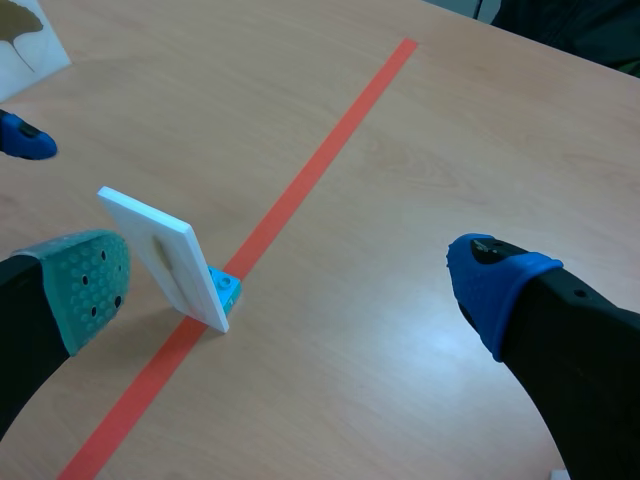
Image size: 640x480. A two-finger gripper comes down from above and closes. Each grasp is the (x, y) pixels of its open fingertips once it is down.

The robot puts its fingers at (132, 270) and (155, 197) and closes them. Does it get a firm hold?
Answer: Yes

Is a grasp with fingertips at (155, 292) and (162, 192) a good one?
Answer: Yes

